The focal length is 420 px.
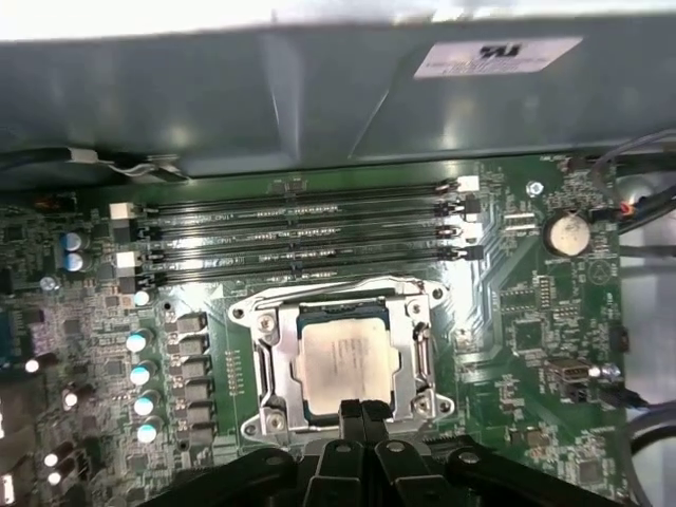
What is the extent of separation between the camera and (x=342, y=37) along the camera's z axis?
74mm

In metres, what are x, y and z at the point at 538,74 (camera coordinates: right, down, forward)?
(0.048, -0.044, 0.099)

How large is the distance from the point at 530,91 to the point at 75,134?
0.132 metres

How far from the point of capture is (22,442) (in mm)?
180

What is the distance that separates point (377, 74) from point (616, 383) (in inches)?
8.22

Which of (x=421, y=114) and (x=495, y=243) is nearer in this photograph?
(x=421, y=114)

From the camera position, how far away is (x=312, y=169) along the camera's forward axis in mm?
193

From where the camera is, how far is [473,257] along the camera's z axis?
18.9 cm

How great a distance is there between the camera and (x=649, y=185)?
224 millimetres

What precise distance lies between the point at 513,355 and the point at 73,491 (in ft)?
0.712

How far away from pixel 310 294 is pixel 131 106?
0.112m

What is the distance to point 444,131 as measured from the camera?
0.150 m

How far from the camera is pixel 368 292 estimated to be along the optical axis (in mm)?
196

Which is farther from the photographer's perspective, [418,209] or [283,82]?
[418,209]

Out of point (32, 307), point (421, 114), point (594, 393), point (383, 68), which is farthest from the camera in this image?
point (594, 393)

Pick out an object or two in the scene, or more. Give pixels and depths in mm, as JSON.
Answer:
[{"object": "green motherboard", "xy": [528, 349], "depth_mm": 207}, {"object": "cpu cover", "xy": [420, 306], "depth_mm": 195}]

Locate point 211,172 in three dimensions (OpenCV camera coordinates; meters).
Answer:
(-0.056, -0.039, 0.190)

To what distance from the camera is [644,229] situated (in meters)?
0.226
